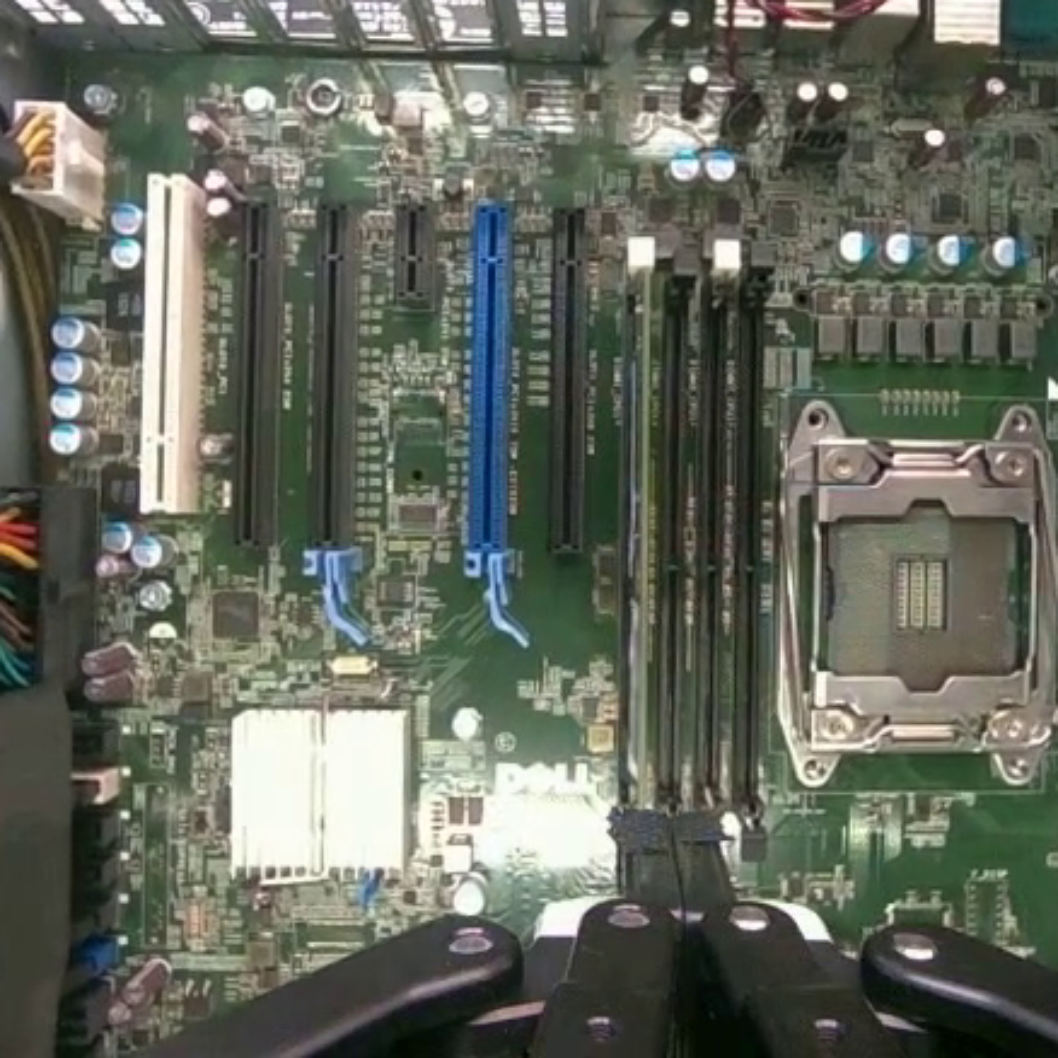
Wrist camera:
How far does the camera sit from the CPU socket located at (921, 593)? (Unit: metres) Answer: roughly 0.257 metres
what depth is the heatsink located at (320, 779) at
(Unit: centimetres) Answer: roughly 24.5 centimetres
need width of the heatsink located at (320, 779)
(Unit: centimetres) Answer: roughly 4.5 centimetres
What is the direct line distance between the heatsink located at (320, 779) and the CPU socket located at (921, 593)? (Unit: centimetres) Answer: roughly 16.6 centimetres
